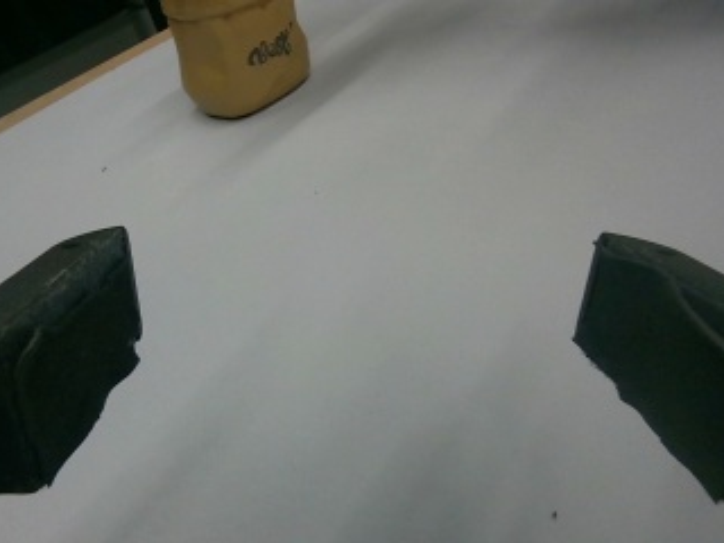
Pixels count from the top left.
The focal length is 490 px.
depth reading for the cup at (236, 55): 276 millimeters
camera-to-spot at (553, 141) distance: 238 millimeters
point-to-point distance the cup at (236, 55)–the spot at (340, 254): 152 millimeters
